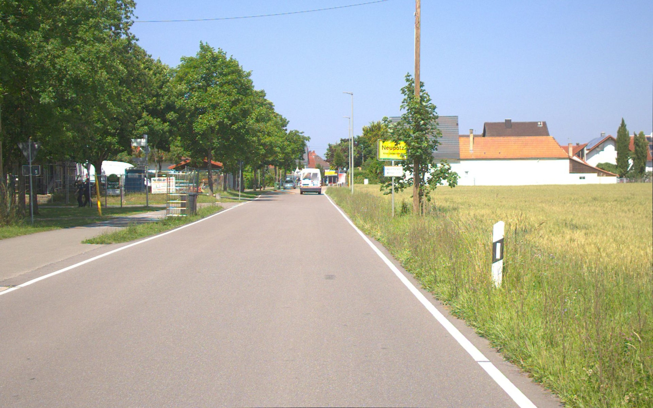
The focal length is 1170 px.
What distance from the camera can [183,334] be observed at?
462 inches

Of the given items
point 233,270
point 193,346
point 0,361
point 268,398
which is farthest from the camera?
point 233,270

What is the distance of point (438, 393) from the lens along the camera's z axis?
8.48m

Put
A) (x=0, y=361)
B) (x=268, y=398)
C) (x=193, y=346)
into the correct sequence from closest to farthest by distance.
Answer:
(x=268, y=398)
(x=0, y=361)
(x=193, y=346)

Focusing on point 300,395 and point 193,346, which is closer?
point 300,395

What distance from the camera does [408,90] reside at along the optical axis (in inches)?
1484

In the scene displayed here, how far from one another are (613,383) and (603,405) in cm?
24

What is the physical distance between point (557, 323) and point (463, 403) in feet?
6.11

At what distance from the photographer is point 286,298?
1550cm

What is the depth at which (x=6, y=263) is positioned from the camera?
843 inches

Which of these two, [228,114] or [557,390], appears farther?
[228,114]

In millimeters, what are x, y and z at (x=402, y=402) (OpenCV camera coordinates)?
(542, 1396, 8098)

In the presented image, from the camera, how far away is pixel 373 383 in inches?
352

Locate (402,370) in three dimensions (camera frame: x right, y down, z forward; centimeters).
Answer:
(64, 138, 952)

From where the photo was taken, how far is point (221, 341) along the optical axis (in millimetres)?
11184

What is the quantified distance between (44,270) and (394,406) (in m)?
12.9

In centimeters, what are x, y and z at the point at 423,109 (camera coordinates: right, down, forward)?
(317, -286, 3711)

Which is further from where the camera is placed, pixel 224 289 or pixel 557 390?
pixel 224 289

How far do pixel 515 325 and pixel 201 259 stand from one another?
12.6 m

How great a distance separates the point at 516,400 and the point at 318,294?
7.80 metres

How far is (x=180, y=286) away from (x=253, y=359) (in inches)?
287

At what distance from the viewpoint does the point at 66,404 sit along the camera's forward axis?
26.5 ft

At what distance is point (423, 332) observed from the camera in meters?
11.9
